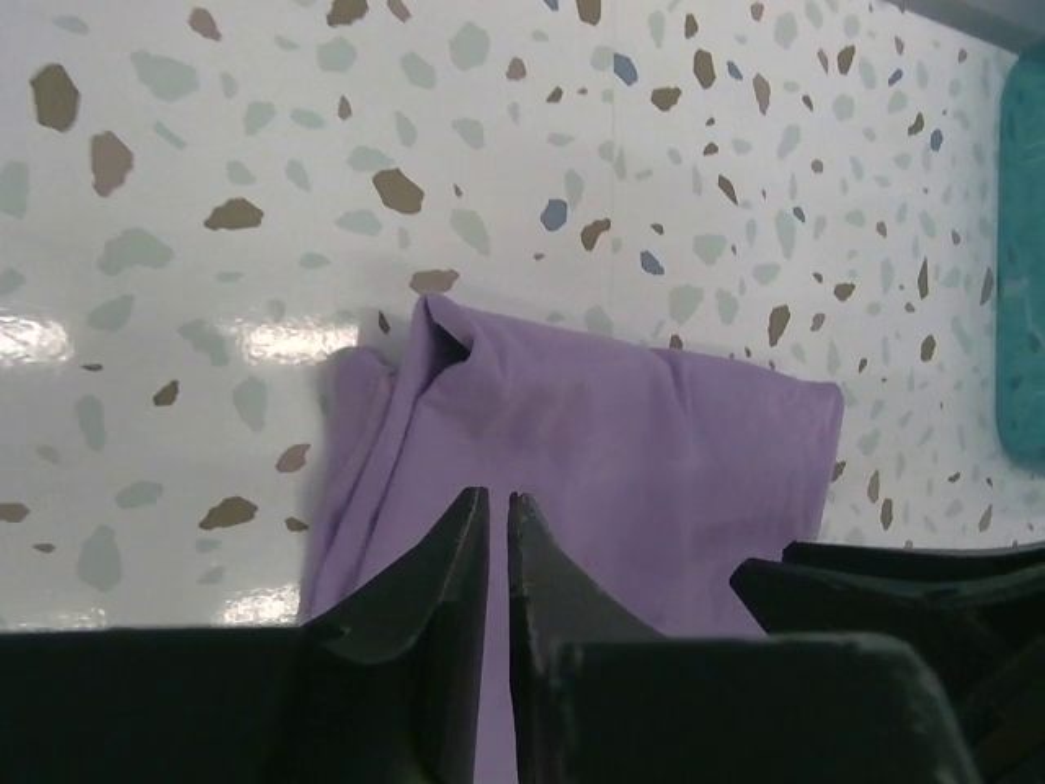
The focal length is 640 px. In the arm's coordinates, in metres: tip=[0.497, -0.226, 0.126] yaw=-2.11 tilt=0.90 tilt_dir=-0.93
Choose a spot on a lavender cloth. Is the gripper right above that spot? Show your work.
Lavender cloth: at (673, 466)
Going straight down, the gripper lands at: (392, 454)
Offset right in the image ≈ 0.135 m
Offset up in the image ≈ -0.012 m
Image right, in the arm's axes = (cos(yaw), sin(yaw)) = (cos(-2.11), sin(-2.11)) = (-0.513, -0.858)
Image up, in the arm's axes = (-sin(yaw), cos(yaw)) = (0.858, -0.513)
Move = offset right · image right + offset up · image up = 0.135 · (-0.513, -0.858) + (-0.012) · (0.858, -0.513) = (-0.080, -0.110) m
Goal = tip + move = (0.497, -0.226) + (-0.080, -0.110) = (0.417, -0.336) m
Length of the move = √((-0.080)² + (-0.110)²) = 0.136 m
Lined up (within 0.02 m)? 0.136 ≥ 0.02, so no
